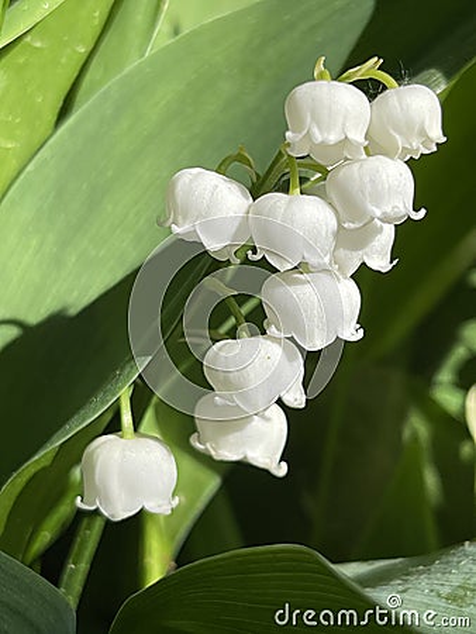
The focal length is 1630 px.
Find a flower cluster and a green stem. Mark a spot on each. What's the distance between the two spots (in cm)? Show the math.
Flower cluster: at (302, 282), depth ≈ 13.3 cm
Green stem: at (80, 557), depth ≈ 14.8 cm
Offset in the image plane ≈ 3.1 cm
Depth offset = 14.8 − 13.3 = 1.5 cm
Total distance = √(offset in the image plane² + depth offset²) = √(3.1² + 1.5²) = 3.4 cm
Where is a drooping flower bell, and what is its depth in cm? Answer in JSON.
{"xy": [128, 476], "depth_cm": 14.0}
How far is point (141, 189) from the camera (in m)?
0.153
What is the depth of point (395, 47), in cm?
15.6
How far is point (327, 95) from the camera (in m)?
0.129
